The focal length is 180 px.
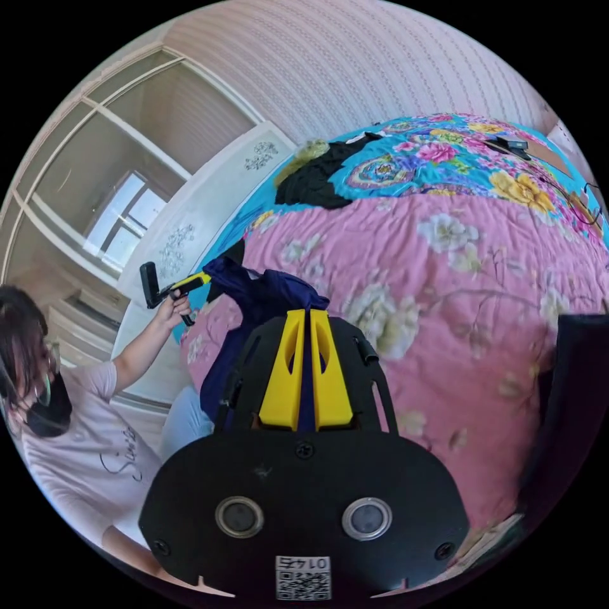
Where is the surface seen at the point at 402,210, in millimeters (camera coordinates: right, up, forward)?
(247, 244, 361)

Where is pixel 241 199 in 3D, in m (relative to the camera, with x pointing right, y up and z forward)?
(-0.471, 0.841, 1.177)

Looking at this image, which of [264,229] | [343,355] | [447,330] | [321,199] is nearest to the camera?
[343,355]

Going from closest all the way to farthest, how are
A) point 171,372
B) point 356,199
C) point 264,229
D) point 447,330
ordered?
1. point 447,330
2. point 356,199
3. point 264,229
4. point 171,372

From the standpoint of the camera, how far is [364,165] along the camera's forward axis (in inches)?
22.62

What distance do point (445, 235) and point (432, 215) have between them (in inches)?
2.58

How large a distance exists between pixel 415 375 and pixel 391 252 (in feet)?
0.79

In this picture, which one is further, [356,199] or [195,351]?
[195,351]

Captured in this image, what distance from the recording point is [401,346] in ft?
0.83

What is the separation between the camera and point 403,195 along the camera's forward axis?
0.39 meters

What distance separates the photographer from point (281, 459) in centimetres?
4.1

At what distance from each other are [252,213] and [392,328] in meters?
1.12

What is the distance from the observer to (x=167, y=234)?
3.084ft

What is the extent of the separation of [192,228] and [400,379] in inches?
54.46

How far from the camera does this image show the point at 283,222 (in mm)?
674

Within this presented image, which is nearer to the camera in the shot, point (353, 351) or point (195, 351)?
point (353, 351)

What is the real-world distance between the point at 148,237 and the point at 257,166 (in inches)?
39.43

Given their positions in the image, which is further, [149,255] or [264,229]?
[149,255]

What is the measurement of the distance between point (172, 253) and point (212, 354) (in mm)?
897

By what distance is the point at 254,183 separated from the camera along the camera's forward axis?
119.3 cm

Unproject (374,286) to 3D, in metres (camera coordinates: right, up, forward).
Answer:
(0.140, 0.044, 0.329)

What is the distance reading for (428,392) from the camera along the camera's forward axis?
0.659ft

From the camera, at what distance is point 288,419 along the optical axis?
0.06m
